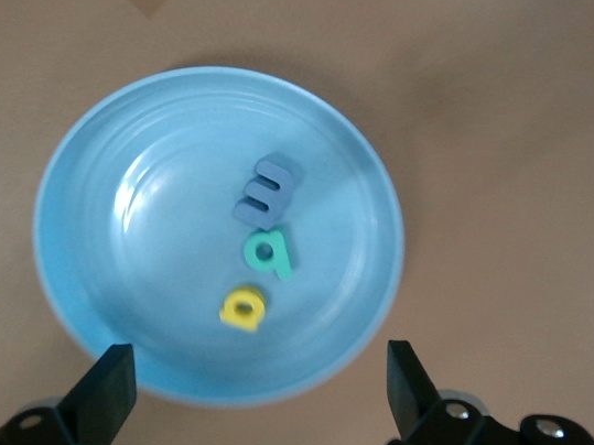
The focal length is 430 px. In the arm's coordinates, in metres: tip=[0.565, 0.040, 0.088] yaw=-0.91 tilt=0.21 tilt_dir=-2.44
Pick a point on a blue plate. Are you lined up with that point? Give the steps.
Blue plate: pixel (142, 217)
Spot straight below the gripper: (270, 251)
Offset right in the picture ≈ -0.073 m
Offset up in the picture ≈ 0.021 m
Picture right, in the arm's axes = (cos(yaw), sin(yaw)) = (cos(-0.91), sin(-0.91)) = (0.614, -0.790)
Picture up, in the arm's axes = (-sin(yaw), cos(yaw)) = (0.790, 0.614)
Move = offset right × picture right + offset up × picture up = -0.073 × (0.614, -0.790) + 0.021 × (0.790, 0.614) = (-0.028, 0.071) m
Target = tip + move = (0.565, 0.040) + (-0.028, 0.071) = (0.537, 0.111) m
Length of the move = √((-0.028)² + 0.071²) = 0.076 m
Lined up (within 0.02 m)? 0.076 ≥ 0.02, so no
